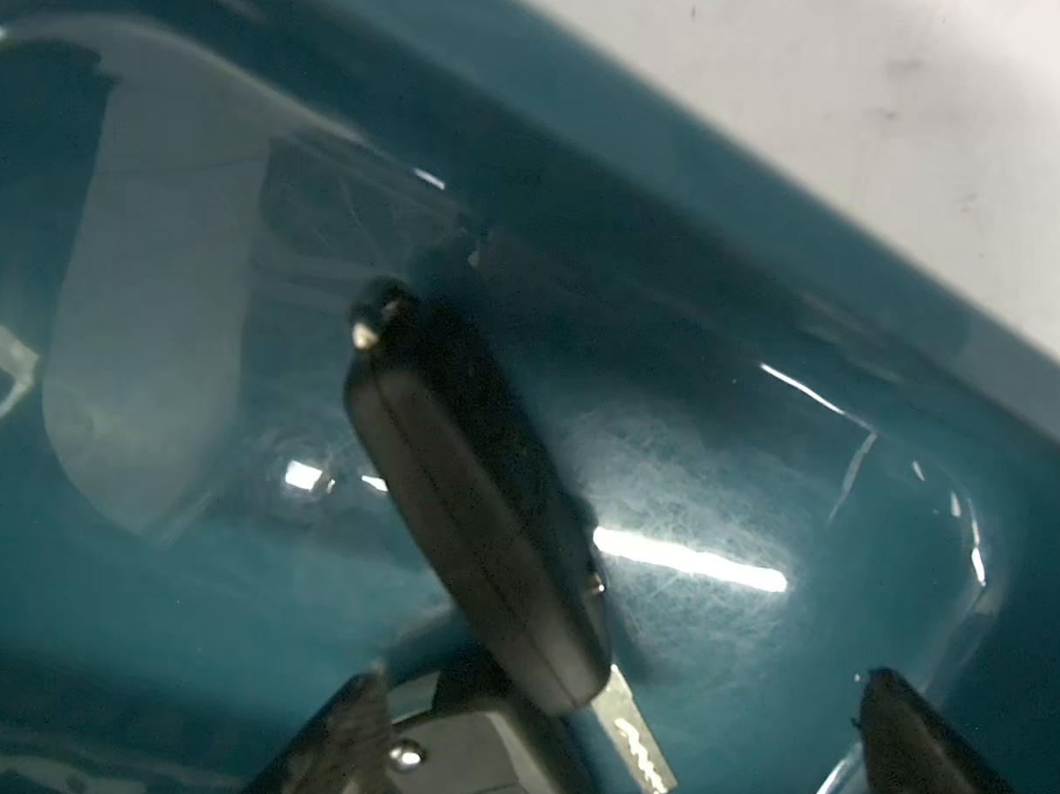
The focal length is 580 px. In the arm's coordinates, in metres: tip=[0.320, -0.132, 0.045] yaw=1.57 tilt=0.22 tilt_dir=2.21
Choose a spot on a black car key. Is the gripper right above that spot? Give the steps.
Black car key: at (454, 447)
Going straight down, the gripper lands at: (590, 582)
Gap right in the image: about -0.021 m
Gap up in the image: about 0.044 m
Image right, in the arm's axes = (cos(yaw), sin(yaw)) = (cos(1.57), sin(1.57)) = (0.001, 1.000)
Image up, in the arm's axes = (-sin(yaw), cos(yaw)) = (-1.000, 0.001)
Move = gap right * image right + gap up * image up = -0.021 * (0.001, 1.000) + 0.044 * (-1.000, 0.001) = (-0.044, -0.021) m
New position = tip + move = (0.320, -0.132) + (-0.044, -0.021) = (0.276, -0.153) m
Distance to move = sqrt((-0.044)^2 + (-0.021)^2) = 0.049 m
Lined up (within 0.02 m)? 0.049 >= 0.02, so no
